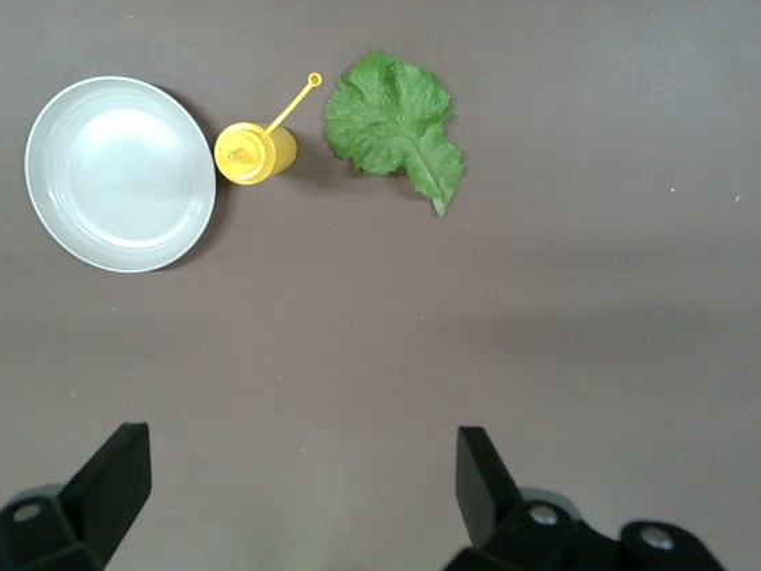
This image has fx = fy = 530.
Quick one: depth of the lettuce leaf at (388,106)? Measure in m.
0.508
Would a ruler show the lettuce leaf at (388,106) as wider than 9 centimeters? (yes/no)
yes
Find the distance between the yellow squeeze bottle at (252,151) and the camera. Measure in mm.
388
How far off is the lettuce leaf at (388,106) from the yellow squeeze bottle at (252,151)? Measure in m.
0.176
